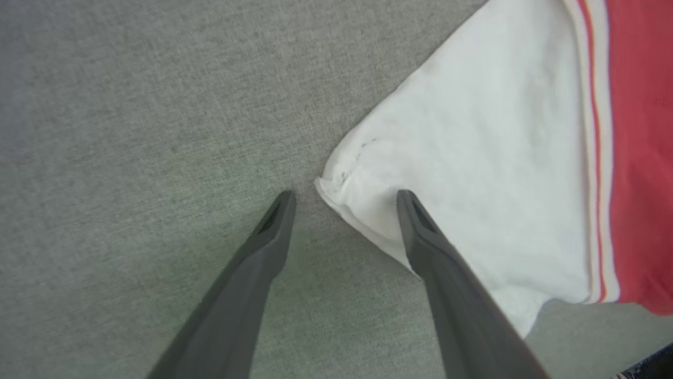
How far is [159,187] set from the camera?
0.096 metres

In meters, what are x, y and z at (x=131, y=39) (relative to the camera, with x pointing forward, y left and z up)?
(0.088, 0.073, 0.051)

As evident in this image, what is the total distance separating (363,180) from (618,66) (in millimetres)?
118

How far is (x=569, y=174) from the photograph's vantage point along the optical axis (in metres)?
0.111

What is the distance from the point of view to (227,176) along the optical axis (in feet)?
0.322

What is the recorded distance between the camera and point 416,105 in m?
0.098

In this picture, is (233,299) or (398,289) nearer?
(233,299)

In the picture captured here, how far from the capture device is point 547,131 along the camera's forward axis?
105 mm

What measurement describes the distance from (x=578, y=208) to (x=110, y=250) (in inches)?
7.93

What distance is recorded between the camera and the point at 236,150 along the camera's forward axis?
0.097m

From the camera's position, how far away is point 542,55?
0.101m

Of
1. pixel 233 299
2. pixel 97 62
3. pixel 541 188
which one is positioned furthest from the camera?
pixel 541 188

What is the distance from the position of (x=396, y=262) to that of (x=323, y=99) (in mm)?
75

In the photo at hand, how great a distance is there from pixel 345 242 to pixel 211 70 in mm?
84

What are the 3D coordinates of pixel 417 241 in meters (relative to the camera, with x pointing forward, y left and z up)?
(0.080, -0.025, -0.019)

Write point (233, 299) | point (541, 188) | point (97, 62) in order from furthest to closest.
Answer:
point (541, 188), point (97, 62), point (233, 299)

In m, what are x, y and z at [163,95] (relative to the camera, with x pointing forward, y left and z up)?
(0.092, 0.063, 0.031)

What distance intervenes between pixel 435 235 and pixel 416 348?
0.257ft

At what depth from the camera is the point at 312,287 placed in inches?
4.32

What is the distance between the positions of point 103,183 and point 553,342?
231 mm

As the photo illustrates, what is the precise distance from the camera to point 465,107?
0.100 metres

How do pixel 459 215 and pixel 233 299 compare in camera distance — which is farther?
pixel 459 215
